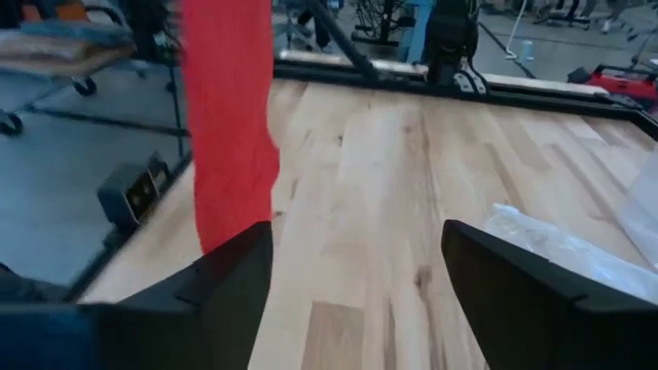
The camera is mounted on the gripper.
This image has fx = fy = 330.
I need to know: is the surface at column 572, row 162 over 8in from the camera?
Yes
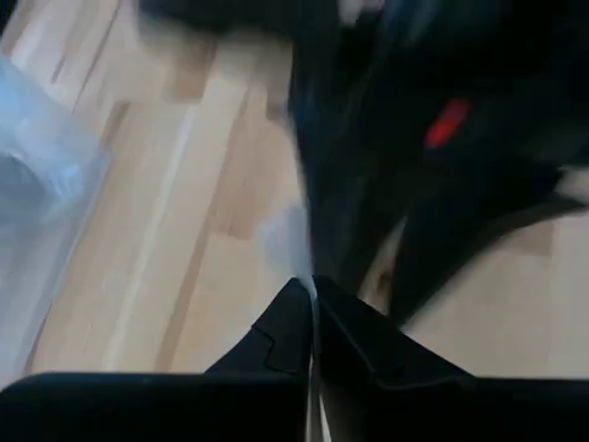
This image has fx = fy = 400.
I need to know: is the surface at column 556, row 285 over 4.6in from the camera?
Yes
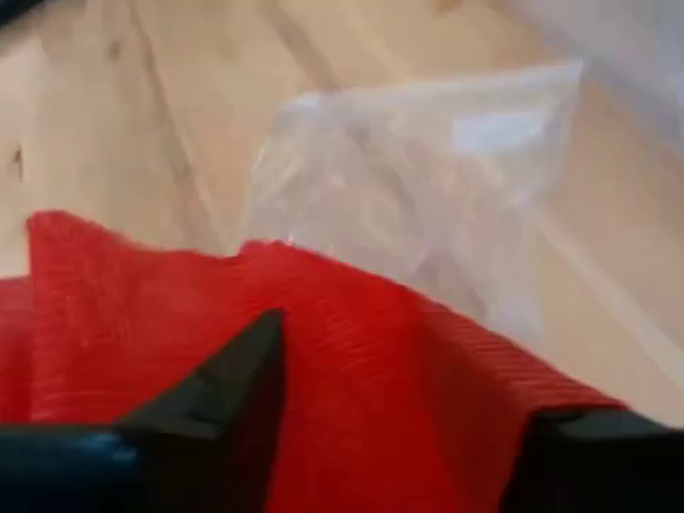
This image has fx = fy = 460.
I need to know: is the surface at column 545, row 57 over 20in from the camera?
No
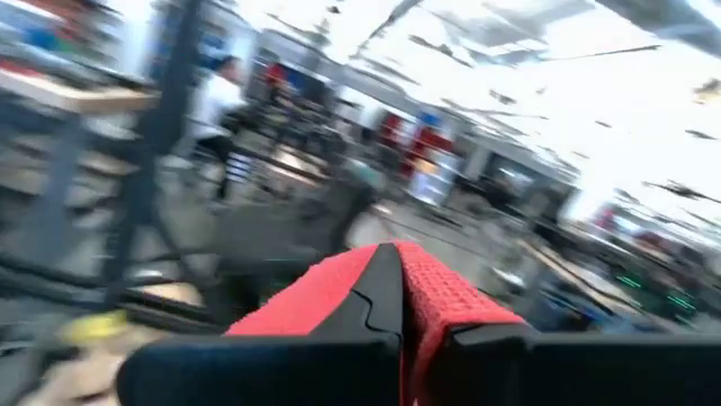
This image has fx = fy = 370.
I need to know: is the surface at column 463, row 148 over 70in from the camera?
Yes
